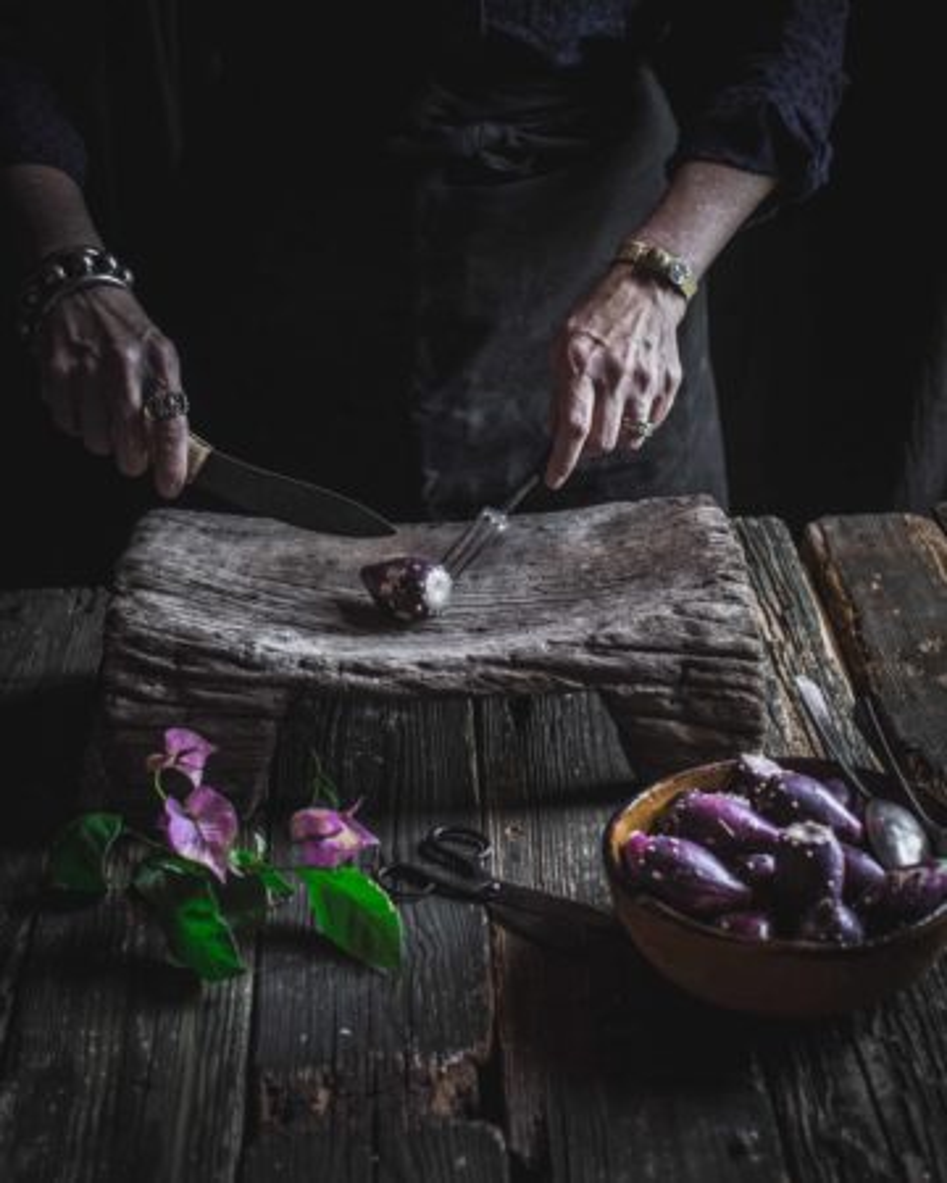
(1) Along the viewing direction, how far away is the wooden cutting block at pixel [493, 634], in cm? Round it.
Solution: ~139cm.
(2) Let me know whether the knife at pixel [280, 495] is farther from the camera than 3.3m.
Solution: No.
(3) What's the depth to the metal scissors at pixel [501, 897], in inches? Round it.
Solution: ~50in.
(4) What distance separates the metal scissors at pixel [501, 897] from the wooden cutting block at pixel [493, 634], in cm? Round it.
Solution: ~17cm.
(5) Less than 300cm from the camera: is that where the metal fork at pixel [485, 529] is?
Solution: Yes.
